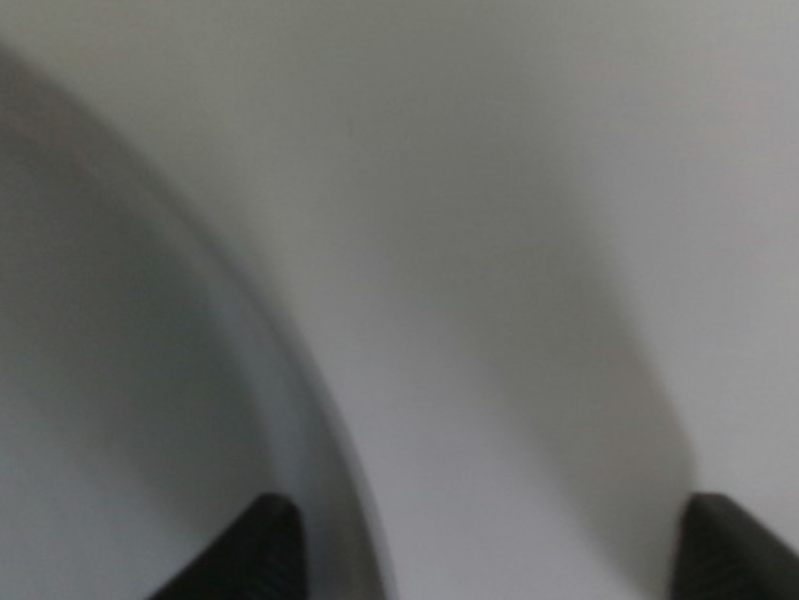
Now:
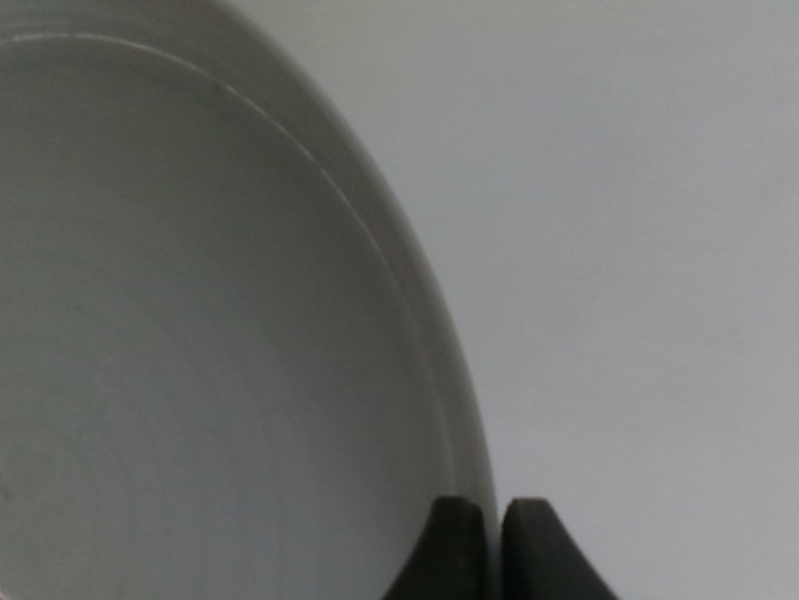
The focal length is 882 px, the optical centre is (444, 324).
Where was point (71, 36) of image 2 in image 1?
out of view
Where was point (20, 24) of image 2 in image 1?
out of view
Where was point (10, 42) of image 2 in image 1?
out of view
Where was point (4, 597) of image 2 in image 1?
out of view
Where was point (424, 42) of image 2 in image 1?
out of view
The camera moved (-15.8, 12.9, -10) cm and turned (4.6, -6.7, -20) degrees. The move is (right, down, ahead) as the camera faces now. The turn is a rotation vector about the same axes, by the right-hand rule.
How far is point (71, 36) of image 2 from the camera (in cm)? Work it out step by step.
In image 1: out of view, so can't triangulate
Estimated depth ≈ 15.2 cm
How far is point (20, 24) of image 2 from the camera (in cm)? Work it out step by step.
In image 1: out of view, so can't triangulate
Estimated depth ≈ 15.5 cm
